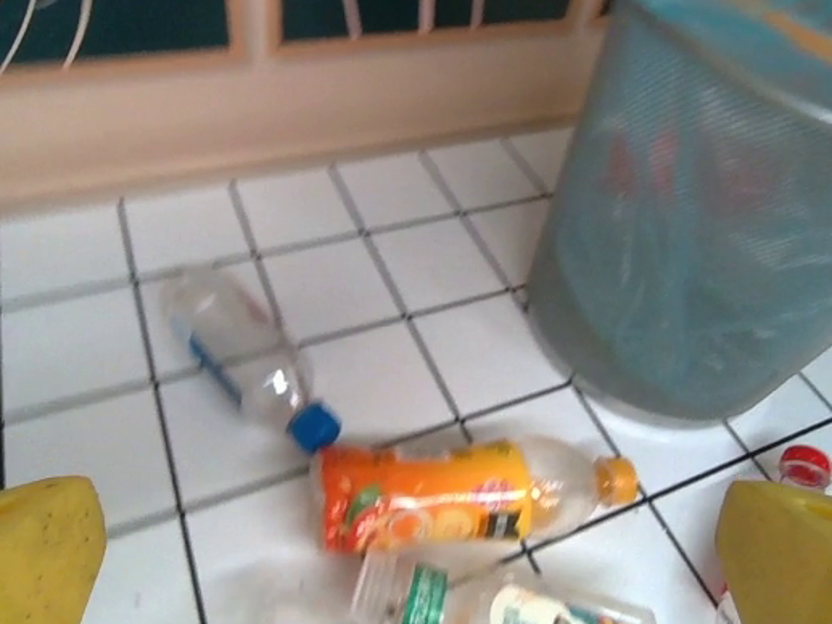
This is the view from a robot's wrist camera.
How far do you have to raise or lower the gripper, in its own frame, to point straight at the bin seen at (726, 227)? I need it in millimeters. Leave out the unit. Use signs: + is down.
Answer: 53
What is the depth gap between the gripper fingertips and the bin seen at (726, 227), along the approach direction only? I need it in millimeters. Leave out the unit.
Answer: 247
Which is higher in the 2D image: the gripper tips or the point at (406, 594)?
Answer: the gripper tips
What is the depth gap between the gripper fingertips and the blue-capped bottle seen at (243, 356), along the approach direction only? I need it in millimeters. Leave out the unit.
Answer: 298
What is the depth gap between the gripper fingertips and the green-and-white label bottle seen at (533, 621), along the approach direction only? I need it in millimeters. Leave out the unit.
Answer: 147
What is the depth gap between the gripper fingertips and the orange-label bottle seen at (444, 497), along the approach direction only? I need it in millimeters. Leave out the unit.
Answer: 203
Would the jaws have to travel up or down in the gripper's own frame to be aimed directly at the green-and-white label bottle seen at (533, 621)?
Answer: down
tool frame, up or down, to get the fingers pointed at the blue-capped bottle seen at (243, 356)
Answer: down
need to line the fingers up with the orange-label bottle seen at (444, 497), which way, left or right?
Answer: right
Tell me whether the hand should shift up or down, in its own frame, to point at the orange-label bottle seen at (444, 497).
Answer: down
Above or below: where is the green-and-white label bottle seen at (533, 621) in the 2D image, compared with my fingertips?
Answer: below
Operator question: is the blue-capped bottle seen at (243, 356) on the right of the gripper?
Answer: no
